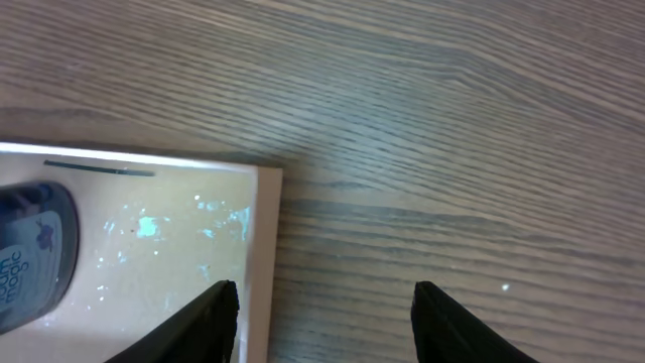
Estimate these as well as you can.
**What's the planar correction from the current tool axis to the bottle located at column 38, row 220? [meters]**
0.151 m left, 0.020 m down

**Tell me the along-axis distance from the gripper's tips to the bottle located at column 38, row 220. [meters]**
0.076 m

